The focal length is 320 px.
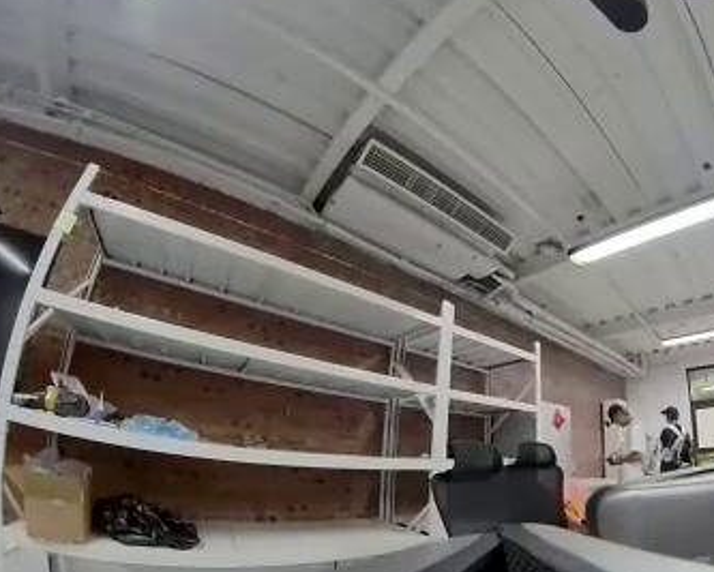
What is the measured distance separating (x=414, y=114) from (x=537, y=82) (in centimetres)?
60.5

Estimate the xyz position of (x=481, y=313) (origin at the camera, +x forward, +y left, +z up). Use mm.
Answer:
(2808, -1100, -221)

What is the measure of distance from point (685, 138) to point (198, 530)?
3.08 meters

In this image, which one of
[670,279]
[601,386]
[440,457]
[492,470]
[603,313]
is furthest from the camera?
[601,386]

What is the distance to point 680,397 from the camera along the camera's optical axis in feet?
9.08

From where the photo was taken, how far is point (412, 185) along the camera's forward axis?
191.5 centimetres

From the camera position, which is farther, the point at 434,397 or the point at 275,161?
the point at 275,161

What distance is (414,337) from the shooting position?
2.10 m

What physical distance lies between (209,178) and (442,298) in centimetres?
181.7

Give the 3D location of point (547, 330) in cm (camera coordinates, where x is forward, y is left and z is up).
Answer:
(290.1, -190.0, -38.7)

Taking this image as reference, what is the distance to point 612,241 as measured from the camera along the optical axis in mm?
1604

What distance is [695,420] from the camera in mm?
2469

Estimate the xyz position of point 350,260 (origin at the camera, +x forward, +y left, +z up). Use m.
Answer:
(2.364, 0.046, 0.176)

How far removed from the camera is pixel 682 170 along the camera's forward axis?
1343 mm

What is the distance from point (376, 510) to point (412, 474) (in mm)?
346

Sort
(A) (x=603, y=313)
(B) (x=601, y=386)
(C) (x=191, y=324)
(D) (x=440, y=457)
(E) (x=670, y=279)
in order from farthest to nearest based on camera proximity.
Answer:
(B) (x=601, y=386) → (A) (x=603, y=313) → (E) (x=670, y=279) → (C) (x=191, y=324) → (D) (x=440, y=457)

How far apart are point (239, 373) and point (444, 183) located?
1647 mm

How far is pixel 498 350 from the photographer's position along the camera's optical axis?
1991 mm

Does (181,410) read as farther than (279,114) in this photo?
No

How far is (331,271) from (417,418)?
3.811ft

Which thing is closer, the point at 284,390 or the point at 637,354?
the point at 284,390

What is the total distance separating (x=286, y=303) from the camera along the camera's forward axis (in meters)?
1.90

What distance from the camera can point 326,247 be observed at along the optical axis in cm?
231.7
